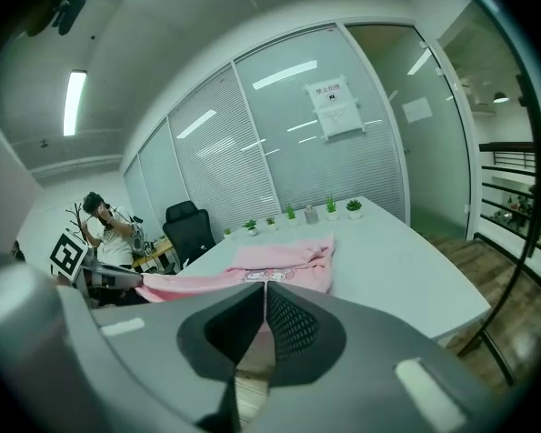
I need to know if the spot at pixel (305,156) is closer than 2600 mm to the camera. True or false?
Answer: True
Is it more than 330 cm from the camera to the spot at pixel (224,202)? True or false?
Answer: False
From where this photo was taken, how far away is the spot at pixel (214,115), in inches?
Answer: 45.8 in
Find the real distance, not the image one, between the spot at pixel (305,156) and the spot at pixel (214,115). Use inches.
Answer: 40.5 in
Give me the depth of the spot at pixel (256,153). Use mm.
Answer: 1161 mm
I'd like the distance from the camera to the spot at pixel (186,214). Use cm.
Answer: 134.7 cm
